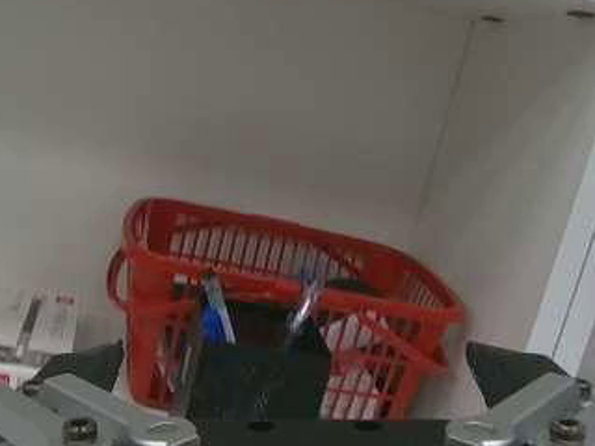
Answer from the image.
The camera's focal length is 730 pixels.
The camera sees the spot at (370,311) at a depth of 46 centimetres.
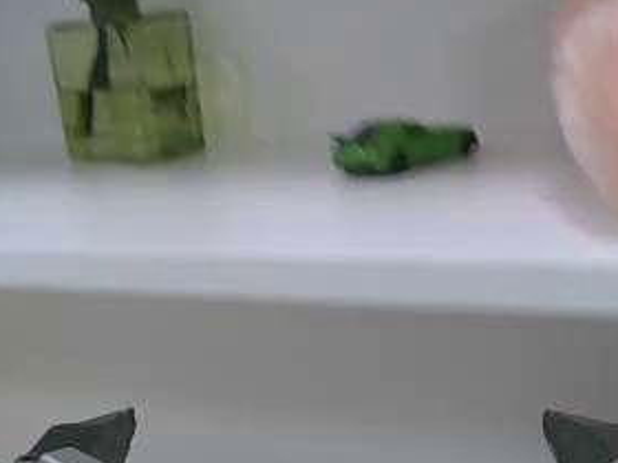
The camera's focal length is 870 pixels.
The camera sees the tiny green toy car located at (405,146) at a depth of 40 centimetres.
